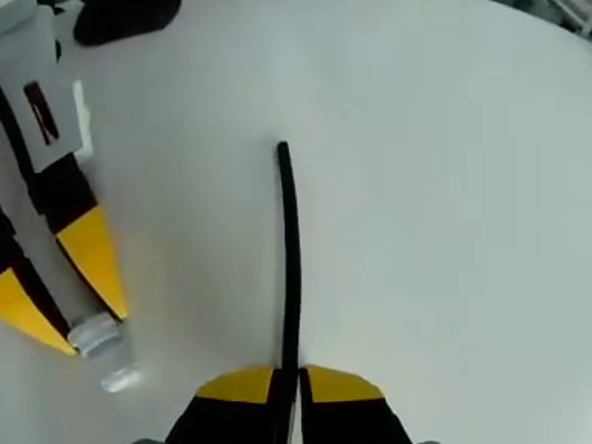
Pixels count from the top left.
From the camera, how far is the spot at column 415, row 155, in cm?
17.8cm
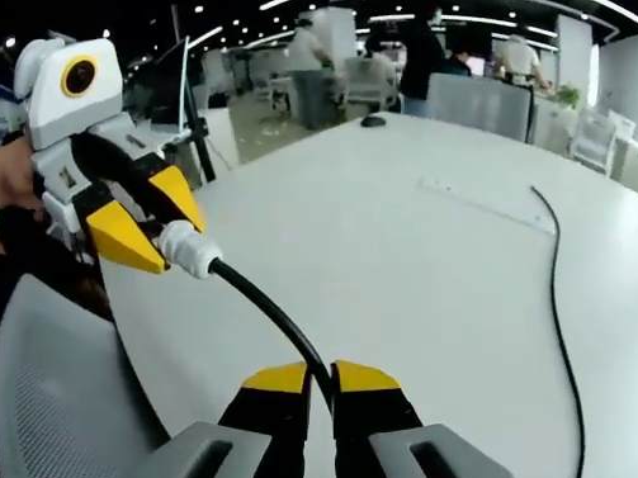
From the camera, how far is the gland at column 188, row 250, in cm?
10.9cm
